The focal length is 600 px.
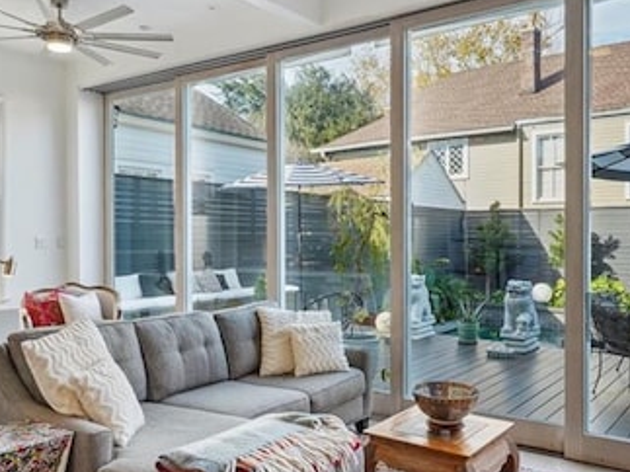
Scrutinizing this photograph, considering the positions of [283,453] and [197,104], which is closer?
[283,453]

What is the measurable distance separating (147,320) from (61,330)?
660 mm

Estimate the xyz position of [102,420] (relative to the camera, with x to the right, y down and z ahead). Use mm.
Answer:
(-887, 773, 2511)

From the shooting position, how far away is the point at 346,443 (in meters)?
2.34

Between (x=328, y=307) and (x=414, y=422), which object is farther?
(x=328, y=307)

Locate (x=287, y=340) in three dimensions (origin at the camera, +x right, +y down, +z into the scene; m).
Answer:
(-0.17, 0.69, 3.91)

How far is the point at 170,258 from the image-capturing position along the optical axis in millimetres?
5983

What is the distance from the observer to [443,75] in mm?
4276

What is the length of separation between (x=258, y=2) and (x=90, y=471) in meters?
3.22

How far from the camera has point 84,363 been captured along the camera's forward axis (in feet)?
8.76

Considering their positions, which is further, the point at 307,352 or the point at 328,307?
the point at 328,307

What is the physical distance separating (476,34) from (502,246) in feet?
4.84

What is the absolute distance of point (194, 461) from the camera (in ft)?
6.65

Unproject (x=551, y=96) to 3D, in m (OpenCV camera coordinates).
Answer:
(1.50, -0.88, 3.79)

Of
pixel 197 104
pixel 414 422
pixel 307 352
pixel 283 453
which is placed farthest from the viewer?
pixel 197 104

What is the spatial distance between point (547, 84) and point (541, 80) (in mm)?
53

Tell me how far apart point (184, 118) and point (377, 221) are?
2.36m

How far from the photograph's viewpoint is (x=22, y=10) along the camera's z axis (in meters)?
4.97

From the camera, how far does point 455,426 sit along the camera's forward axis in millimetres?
2888

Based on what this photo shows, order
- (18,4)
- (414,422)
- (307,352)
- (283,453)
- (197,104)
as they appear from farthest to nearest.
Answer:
1. (197,104)
2. (18,4)
3. (307,352)
4. (414,422)
5. (283,453)

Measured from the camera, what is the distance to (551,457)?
363cm

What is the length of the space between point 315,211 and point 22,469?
3164mm

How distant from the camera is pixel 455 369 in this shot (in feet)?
13.9
